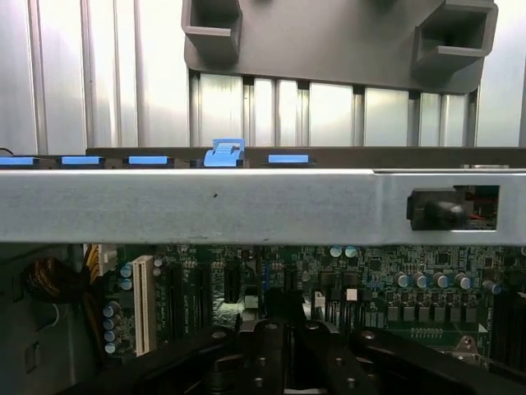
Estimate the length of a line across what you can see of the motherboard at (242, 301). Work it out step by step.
Physical size ≈ 27.2 cm
Edge pixels: (106, 303), (493, 298)
Size in the image = √((493 - 106)² + (303 - 298)²) = 387 px
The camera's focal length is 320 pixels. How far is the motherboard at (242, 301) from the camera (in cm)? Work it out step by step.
Depth = focal length · physical size / size in the image = 320 · 27.2 / 387 = 22.5 cm
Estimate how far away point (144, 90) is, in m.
0.23
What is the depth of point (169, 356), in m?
0.09
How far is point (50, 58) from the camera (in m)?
0.23
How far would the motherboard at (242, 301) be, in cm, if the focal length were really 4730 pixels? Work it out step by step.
Depth = focal length · physical size / size in the image = 4730 · 27.2 / 387 = 332.4 cm
